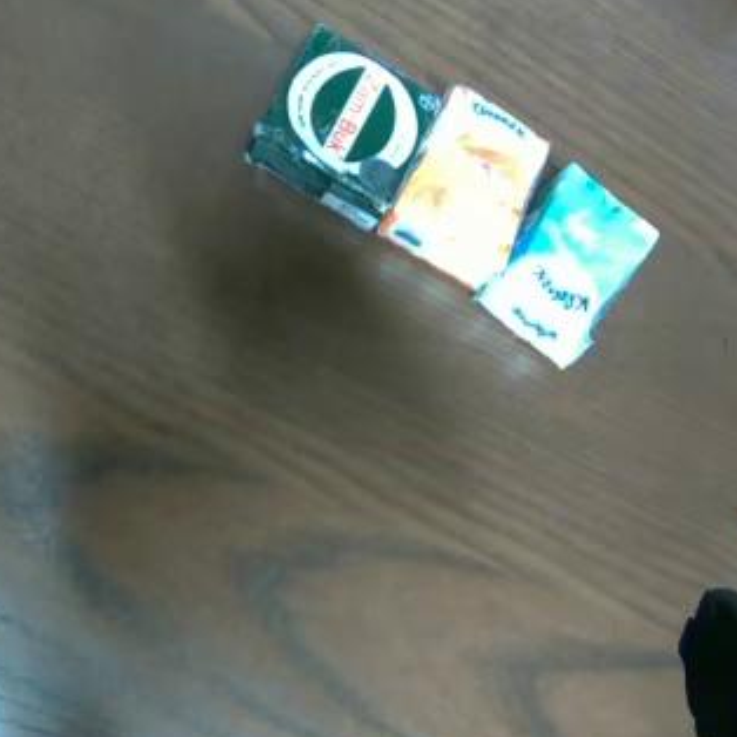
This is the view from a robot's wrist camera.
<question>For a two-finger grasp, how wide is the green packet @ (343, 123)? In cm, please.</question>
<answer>6.0 centimetres</answer>
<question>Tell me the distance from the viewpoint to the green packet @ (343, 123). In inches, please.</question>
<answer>12.1 inches</answer>
